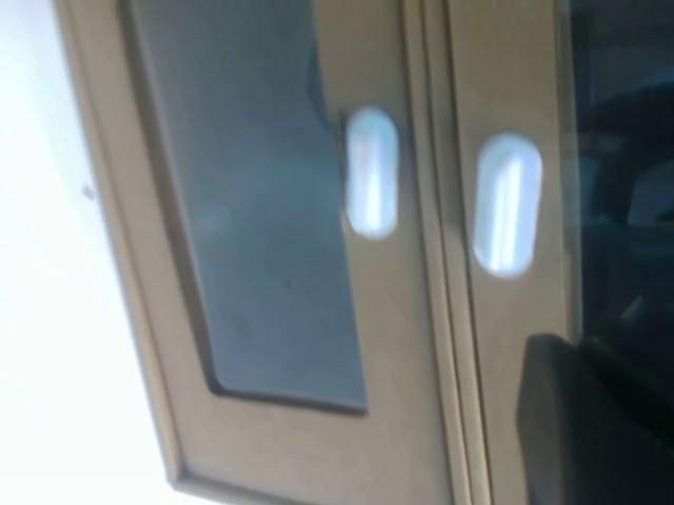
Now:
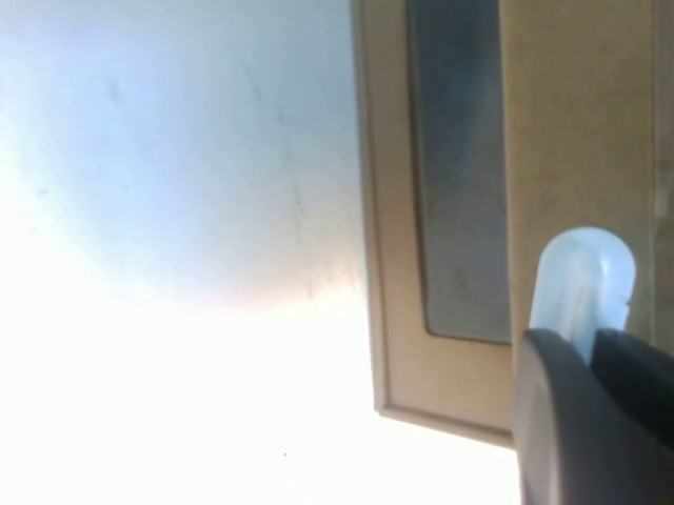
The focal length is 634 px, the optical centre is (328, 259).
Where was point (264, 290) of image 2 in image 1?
out of view
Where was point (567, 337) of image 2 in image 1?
moved
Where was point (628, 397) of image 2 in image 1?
on the gripper
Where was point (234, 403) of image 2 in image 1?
out of view
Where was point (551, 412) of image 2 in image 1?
on the gripper
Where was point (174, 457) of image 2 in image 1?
out of view
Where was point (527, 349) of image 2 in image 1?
on the gripper
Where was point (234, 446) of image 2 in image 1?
out of view
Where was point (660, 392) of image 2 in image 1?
on the gripper
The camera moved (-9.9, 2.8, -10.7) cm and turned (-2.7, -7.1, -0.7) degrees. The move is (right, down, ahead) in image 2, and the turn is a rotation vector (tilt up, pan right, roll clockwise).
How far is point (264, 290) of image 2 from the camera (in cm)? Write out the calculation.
Match in image 1: out of view, so can't triangulate
Estimated depth: about 28.7 cm
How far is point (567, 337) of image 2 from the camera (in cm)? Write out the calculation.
Match in image 1: it moved, so can't triangulate
Estimated depth: about 11.2 cm
